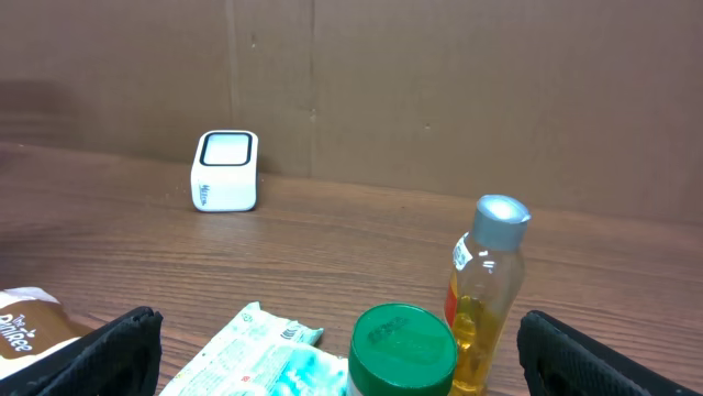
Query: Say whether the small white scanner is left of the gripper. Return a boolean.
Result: True
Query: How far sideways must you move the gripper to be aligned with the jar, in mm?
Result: Approximately 32 millimetres right.
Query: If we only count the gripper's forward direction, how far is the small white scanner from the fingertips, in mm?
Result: About 399 millimetres, forward only.
